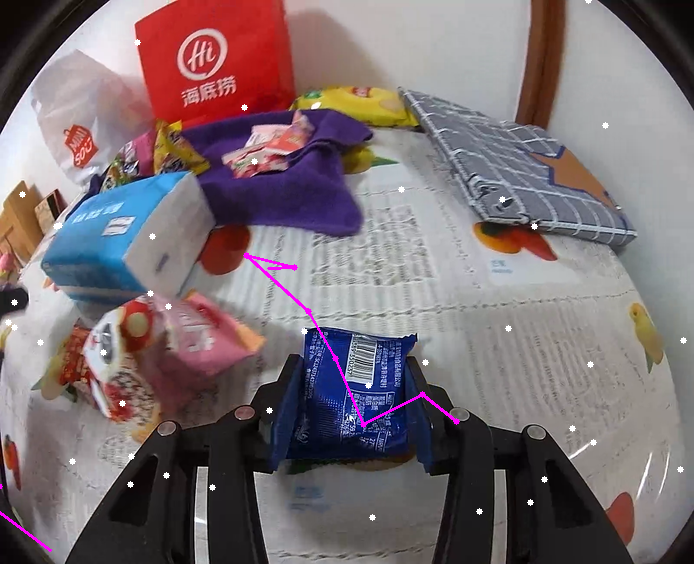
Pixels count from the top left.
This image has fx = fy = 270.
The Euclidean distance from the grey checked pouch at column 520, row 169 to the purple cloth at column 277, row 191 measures 248 mm.
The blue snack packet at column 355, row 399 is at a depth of 97 mm.
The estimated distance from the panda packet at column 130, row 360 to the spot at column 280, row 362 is 72 mm.
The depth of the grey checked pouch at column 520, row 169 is 223 mm.
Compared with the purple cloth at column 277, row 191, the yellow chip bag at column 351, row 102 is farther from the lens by 140 mm.
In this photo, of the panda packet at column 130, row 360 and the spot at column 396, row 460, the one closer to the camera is the panda packet at column 130, row 360.
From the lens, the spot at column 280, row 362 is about 125 mm away.
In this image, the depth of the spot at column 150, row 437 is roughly 55 mm.
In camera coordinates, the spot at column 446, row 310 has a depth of 142 mm.
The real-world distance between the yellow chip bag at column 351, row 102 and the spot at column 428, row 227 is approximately 262 mm.
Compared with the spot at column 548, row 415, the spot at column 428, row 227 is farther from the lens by 84 mm.
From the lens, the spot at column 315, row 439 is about 91 mm away.
